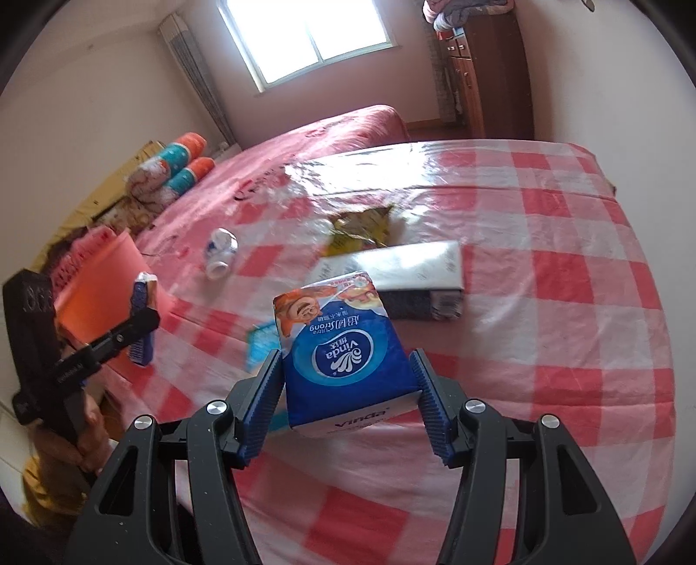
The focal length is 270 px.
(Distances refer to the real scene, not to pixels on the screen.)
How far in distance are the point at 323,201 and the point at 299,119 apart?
2536mm

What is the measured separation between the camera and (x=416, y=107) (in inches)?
78.24

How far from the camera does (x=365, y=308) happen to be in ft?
0.404

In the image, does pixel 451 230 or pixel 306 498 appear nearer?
pixel 306 498

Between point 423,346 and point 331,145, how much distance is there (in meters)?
0.910

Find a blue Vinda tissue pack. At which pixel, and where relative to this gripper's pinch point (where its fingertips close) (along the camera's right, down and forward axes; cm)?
(344, 348), offset (-0.4, -1.1, -2.0)

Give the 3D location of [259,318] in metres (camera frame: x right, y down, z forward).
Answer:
(-0.094, 0.032, 0.266)

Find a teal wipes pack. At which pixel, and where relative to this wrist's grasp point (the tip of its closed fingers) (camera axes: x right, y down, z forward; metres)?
[261, 343], offset (-0.073, 0.009, 0.077)

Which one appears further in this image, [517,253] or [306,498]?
[517,253]

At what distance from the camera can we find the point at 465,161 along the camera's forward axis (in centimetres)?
33.1

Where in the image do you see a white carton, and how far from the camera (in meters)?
(409,274), 0.191 meters

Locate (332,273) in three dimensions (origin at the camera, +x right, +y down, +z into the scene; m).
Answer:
(-0.015, -0.012, 0.229)

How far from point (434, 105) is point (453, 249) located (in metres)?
2.471

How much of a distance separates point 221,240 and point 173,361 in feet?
0.640

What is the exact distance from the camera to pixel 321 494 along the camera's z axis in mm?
138

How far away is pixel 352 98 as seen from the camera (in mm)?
2052

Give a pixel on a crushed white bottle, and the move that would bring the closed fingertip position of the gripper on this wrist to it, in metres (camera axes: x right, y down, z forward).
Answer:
(220, 252), offset (-0.191, -0.087, 0.226)

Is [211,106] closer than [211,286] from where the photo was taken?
No

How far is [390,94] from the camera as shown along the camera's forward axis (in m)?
1.957

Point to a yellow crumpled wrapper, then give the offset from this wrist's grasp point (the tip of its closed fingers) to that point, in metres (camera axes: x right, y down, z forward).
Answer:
[361, 226], offset (0.010, -0.098, 0.137)

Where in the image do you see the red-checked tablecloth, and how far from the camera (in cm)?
(544, 348), 14.9 cm

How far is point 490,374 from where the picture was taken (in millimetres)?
155

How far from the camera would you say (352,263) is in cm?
22.8
